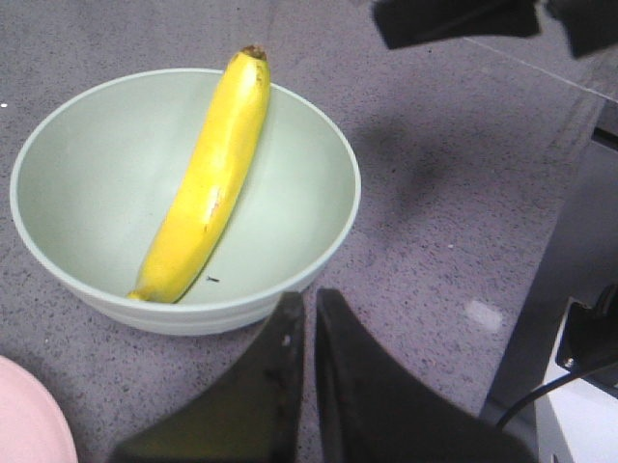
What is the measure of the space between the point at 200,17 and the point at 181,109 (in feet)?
0.829

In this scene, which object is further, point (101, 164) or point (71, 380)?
point (101, 164)

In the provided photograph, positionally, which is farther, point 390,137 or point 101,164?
point 390,137

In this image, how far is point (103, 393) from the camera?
280 mm

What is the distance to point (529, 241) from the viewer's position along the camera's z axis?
1.384ft

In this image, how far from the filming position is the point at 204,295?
0.311 m

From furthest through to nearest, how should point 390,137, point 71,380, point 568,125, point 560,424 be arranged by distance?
point 568,125
point 390,137
point 560,424
point 71,380

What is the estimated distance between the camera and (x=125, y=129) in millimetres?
340

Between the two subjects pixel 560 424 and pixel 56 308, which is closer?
pixel 56 308

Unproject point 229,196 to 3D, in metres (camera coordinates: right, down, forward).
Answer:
(-0.055, -0.011, 0.327)

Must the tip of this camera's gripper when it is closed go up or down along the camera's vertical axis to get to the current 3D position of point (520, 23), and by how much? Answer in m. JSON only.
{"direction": "up", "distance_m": 0.122}

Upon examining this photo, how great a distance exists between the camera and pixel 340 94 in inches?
20.42

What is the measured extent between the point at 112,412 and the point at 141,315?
0.256ft

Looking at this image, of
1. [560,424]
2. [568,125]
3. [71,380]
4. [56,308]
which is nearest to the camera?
[71,380]

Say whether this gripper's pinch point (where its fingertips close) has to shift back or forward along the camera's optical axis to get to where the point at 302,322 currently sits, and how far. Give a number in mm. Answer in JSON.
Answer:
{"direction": "back", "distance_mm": 22}

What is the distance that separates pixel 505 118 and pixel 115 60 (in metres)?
0.422

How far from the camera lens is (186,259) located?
298mm

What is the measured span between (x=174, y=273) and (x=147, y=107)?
13.1cm

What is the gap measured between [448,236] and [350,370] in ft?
1.155

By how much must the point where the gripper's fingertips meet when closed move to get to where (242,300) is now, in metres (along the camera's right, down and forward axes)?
(-0.033, 0.011, 0.120)

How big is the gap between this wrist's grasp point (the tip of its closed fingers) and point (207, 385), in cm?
20.0

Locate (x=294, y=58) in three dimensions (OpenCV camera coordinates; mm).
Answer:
(-18, -176, 546)

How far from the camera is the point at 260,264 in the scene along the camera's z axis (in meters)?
0.333

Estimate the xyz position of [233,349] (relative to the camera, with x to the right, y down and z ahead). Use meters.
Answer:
(-0.049, 0.089, 0.309)

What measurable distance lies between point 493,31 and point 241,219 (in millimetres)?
213

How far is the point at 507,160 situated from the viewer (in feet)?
1.610

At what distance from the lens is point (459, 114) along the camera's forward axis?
0.530 m
